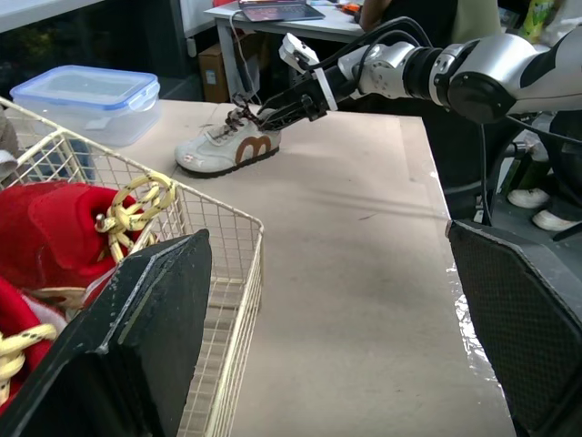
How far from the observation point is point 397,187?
0.495 m

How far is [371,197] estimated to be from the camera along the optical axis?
18.74 inches

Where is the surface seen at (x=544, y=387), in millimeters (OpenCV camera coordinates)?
(44, 31, 63)

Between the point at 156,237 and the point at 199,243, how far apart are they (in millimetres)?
154

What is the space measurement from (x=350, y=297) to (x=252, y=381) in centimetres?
12.3

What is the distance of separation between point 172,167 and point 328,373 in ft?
1.225

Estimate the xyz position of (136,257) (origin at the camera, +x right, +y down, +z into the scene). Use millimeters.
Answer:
(-33, 8, 73)

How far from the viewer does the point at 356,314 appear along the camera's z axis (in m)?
0.338

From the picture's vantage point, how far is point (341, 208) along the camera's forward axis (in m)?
0.457

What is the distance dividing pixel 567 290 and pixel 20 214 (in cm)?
20.6

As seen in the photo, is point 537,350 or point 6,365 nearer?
point 537,350

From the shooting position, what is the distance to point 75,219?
0.171 metres

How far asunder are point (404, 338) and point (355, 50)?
34.1 centimetres

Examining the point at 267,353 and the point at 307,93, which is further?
the point at 307,93

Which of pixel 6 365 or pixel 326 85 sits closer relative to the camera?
pixel 6 365

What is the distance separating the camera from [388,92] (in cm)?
43.4

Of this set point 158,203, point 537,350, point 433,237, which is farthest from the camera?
point 433,237

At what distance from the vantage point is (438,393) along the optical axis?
11.14 inches

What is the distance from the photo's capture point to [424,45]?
0.443 m

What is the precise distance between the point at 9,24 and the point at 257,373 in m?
1.013

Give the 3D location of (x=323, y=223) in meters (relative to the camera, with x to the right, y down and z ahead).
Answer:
(0.035, 0.009, 0.437)

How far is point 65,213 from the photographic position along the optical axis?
0.558 feet

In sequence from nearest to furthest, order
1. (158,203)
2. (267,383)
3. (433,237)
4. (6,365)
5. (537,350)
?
1. (537,350)
2. (6,365)
3. (158,203)
4. (267,383)
5. (433,237)
